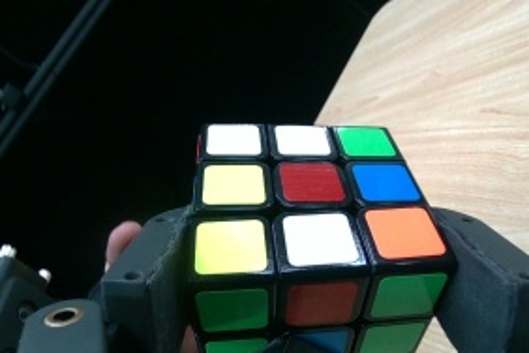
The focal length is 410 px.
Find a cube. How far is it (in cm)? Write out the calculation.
Position in the image: (312, 220)
Endpoints: (189, 253), (454, 259)
Size in pixels = sqrt((454 - 189)**2 + (259 - 253)**2) = 265 px
Real size ~ 5.5 cm
Depth = focal length * real size / size in pixels = 410 * 5.5 / 265 = 8.5 cm
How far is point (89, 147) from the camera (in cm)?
103.1
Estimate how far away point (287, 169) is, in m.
0.101
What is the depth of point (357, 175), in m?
0.102
